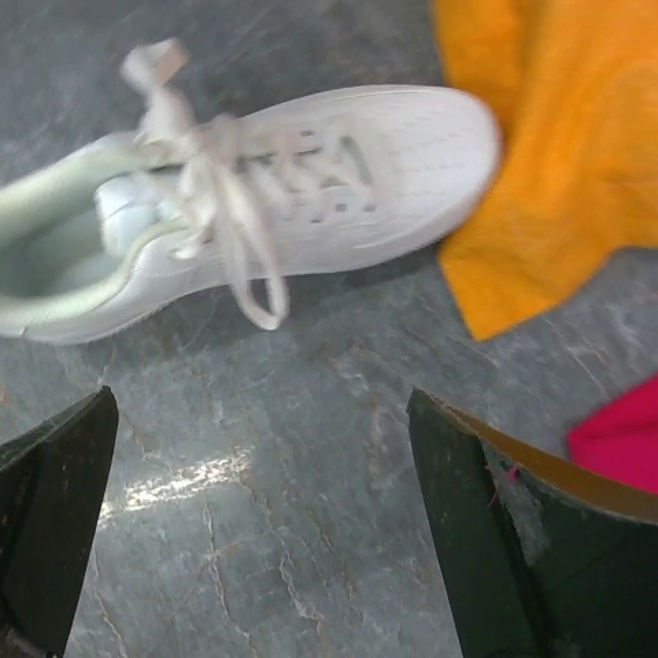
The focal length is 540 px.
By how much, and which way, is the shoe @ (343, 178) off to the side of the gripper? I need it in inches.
right 1.4

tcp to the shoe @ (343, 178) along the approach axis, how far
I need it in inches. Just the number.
4.9

